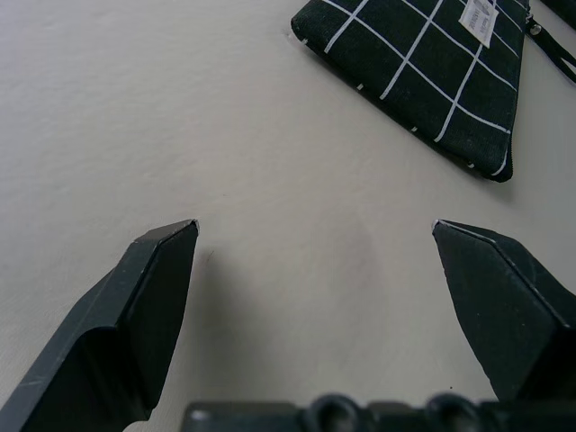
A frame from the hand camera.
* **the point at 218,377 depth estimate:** 9.9 cm.
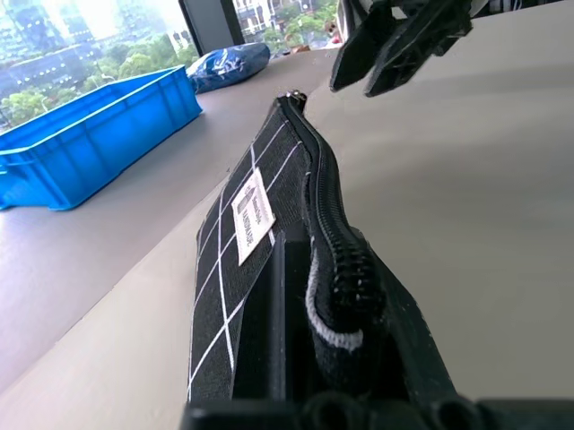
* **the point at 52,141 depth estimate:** 40.4 cm.
